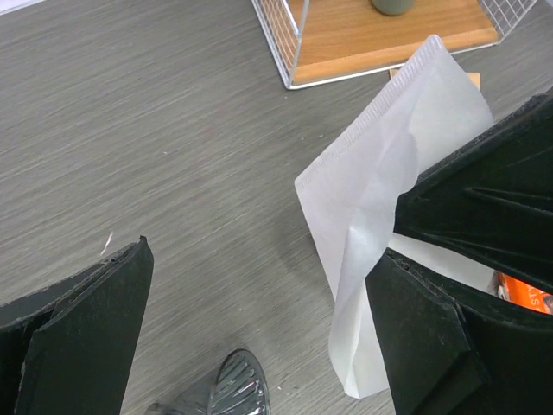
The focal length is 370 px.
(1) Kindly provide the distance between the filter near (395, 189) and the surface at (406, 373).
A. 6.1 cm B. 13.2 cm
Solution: A
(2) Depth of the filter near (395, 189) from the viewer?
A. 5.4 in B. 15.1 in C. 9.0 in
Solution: A
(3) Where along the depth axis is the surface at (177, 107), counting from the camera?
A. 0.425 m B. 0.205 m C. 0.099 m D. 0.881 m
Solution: A
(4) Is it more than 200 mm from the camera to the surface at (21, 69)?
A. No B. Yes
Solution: B
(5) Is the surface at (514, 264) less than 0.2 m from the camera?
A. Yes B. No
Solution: A
